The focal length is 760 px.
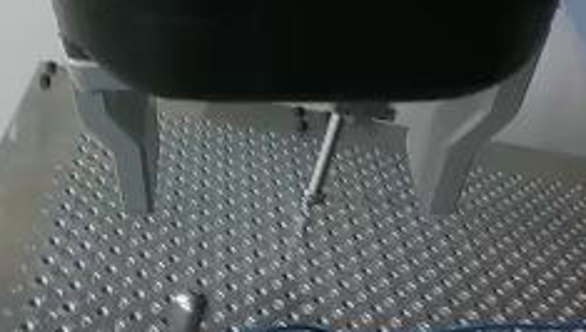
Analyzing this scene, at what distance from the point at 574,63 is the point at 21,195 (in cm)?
97.8

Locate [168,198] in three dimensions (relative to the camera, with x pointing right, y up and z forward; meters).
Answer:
(-0.094, -0.024, 0.564)

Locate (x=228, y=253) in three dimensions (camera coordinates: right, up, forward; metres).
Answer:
(-0.045, -0.061, 0.528)

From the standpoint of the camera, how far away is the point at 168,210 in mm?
552

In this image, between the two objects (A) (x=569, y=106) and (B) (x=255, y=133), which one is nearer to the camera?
(B) (x=255, y=133)

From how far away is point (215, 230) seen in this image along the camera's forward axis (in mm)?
545

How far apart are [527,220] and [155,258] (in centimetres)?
33.9

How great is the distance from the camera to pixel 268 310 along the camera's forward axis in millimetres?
489

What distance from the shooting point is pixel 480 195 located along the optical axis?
0.69m

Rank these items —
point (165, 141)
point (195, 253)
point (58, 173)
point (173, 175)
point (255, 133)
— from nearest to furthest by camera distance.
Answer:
1. point (195, 253)
2. point (58, 173)
3. point (173, 175)
4. point (165, 141)
5. point (255, 133)

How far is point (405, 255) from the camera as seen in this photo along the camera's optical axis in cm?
58.0

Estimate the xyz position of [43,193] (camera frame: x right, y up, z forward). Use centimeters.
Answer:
(-17.8, -2.0, 53.1)

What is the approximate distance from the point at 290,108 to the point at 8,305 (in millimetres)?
378

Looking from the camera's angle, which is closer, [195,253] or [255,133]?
[195,253]

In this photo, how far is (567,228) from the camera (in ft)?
2.23

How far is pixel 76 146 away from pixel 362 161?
0.26 m

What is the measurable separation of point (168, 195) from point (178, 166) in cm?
4.4

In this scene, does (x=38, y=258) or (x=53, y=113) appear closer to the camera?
(x=38, y=258)

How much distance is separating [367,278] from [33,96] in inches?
12.83

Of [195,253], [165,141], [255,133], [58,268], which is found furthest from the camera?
[255,133]

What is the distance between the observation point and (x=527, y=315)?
55.6 centimetres

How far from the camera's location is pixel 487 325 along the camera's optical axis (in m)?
0.53

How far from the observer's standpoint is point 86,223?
20.23 inches
